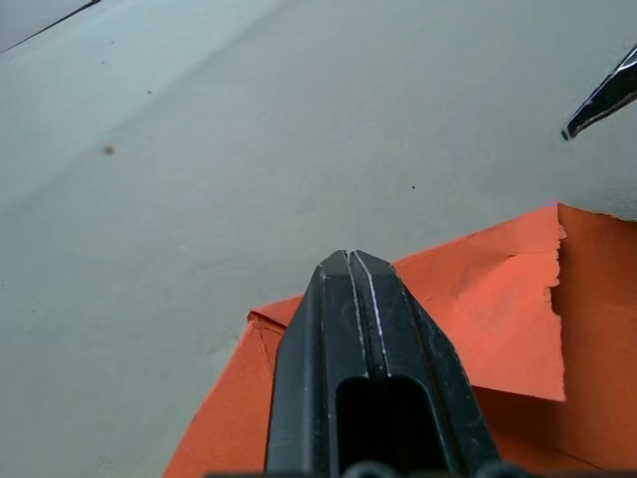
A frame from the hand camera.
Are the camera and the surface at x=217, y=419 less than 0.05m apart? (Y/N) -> N.
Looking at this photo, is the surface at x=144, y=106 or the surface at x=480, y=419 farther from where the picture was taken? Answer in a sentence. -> Of the surface at x=144, y=106 and the surface at x=480, y=419, the one with the larger depth is the surface at x=144, y=106.
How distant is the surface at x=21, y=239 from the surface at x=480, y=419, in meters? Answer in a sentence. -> The surface at x=480, y=419 and the surface at x=21, y=239 are 0.115m apart.
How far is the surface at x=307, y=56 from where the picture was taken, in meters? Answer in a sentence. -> The camera's distance to the surface at x=307, y=56 comes out to 0.156m.
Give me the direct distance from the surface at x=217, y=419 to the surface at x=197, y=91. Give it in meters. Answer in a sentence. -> As the crow flies, the surface at x=217, y=419 to the surface at x=197, y=91 is 0.107m.
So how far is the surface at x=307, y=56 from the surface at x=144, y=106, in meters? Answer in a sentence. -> From the surface at x=307, y=56 to the surface at x=144, y=106 it is 0.065m.
